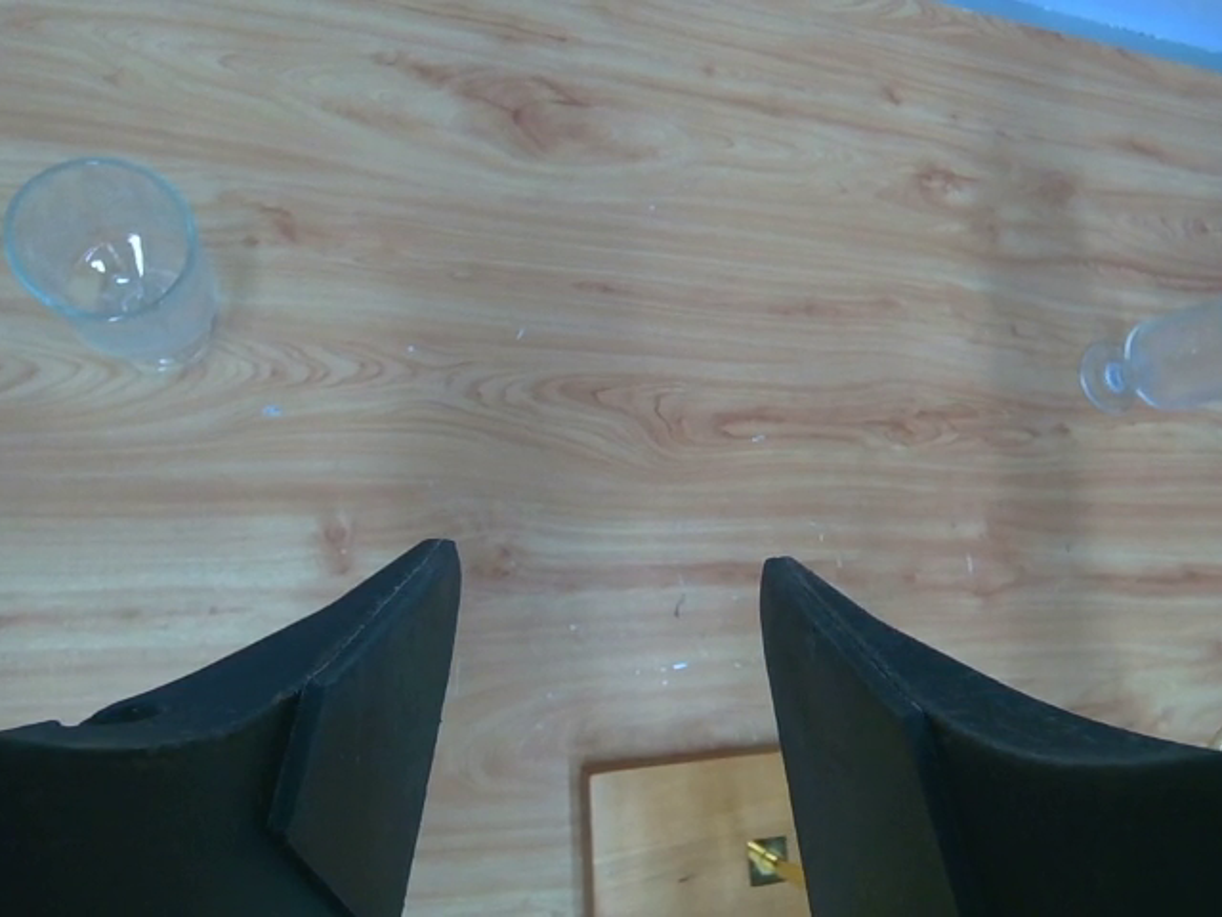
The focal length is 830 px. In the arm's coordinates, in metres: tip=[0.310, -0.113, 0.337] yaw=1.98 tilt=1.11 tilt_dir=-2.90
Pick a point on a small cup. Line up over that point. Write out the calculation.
Small cup: pixel (104, 253)
Going straight down, the gripper lands at: (426, 614)
Error right in the picture ≈ -0.165 m
Error up in the picture ≈ 0.161 m
Picture right, in the arm's axes = (cos(yaw), sin(yaw)) = (cos(1.98), sin(1.98)) = (-0.398, 0.917)
Picture up, in the arm's axes = (-sin(yaw), cos(yaw)) = (-0.917, -0.398)
Move = error right * picture right + error up * picture up = -0.165 * (-0.398, 0.917) + 0.161 * (-0.917, -0.398) = (-0.082, -0.215) m
New position = tip + move = (0.310, -0.113) + (-0.082, -0.215) = (0.228, -0.328) m
Distance to move = sqrt((-0.082)^2 + (-0.215)^2) = 0.230 m
Lined up before the move (within 0.02 m)? 0.230 >= 0.02, so no
